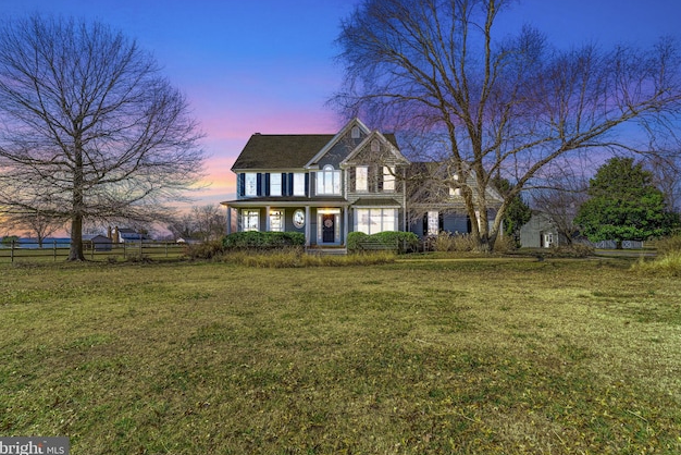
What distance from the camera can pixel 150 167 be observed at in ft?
58.0

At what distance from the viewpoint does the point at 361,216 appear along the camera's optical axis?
2214 cm

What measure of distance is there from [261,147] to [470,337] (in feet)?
76.3

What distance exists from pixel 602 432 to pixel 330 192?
2120 cm

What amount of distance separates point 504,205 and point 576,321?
11338 millimetres

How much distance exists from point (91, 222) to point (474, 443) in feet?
65.1

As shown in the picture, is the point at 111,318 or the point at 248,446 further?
the point at 111,318

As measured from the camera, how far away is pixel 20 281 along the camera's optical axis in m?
11.2

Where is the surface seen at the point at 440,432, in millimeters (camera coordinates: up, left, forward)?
(-1462, -709, 2632)

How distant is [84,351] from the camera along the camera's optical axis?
4424 mm

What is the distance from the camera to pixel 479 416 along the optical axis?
2.83 m

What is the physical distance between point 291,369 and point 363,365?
2.48ft

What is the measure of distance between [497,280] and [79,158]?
18.1 meters

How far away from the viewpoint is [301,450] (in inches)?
96.3

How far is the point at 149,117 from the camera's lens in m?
17.3

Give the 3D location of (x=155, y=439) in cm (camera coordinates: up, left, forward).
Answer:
(-148, 130, 259)

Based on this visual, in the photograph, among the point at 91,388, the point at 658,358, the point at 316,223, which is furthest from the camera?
the point at 316,223

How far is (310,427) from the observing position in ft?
8.86

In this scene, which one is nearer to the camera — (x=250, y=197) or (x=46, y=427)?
(x=46, y=427)

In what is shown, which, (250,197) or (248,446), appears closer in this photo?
(248,446)

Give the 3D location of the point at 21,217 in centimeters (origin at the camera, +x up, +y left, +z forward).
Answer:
(46, 1411, 1642)

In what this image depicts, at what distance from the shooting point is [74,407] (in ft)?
9.96

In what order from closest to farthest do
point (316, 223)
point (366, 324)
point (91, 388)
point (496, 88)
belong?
point (91, 388), point (366, 324), point (496, 88), point (316, 223)
